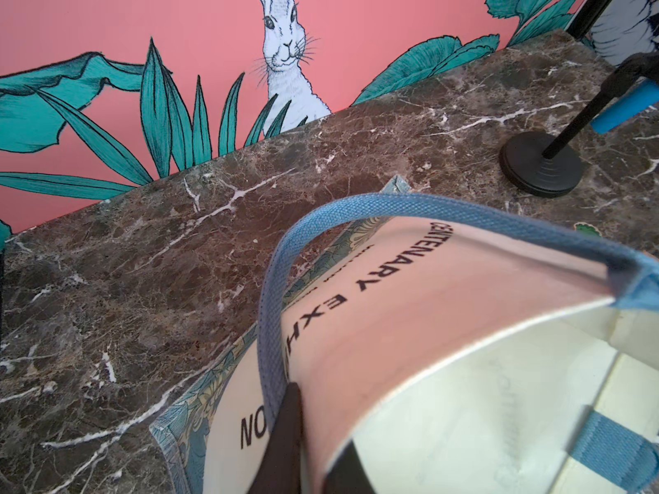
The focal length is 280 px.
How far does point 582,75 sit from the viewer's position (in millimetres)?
563

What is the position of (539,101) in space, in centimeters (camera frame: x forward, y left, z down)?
(53.3, -38.4, -25.2)

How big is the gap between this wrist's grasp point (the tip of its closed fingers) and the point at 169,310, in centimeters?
34.1

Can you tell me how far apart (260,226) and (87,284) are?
0.846 feet

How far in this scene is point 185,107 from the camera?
379 millimetres

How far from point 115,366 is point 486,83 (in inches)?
29.56

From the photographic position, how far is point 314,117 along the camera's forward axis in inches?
19.88

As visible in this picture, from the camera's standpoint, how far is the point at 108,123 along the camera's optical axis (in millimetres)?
346

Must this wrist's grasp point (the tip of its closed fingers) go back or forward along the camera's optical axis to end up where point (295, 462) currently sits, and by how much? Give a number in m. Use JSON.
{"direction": "back", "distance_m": 0.030}

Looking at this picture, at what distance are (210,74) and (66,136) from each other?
0.664ft

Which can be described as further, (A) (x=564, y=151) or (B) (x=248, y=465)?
(A) (x=564, y=151)

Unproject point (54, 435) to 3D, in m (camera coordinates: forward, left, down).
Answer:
(0.303, 0.320, 0.205)

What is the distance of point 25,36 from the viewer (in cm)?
25.0

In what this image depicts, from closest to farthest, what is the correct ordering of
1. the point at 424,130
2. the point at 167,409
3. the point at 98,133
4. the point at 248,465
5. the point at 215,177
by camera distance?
the point at 248,465 < the point at 167,409 < the point at 98,133 < the point at 215,177 < the point at 424,130

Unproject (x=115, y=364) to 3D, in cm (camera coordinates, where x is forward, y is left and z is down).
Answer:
(33.4, 27.1, 13.9)

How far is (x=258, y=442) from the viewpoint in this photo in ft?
0.308

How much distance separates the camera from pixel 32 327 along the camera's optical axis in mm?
347

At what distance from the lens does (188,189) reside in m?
0.439

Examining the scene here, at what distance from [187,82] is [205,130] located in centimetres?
7.5

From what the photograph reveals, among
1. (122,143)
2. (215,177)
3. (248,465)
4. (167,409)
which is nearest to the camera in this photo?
(248,465)

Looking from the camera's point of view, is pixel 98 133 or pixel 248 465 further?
pixel 98 133

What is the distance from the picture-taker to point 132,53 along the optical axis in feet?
0.993

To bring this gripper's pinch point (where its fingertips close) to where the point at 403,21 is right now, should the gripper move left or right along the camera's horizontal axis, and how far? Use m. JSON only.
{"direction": "right", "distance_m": 0.123}

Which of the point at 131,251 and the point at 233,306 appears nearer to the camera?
the point at 233,306

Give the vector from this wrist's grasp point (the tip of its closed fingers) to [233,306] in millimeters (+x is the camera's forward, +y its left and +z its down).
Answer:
(271, 124, 27)

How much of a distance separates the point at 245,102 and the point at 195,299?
288 millimetres

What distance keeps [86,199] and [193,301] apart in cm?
25.1
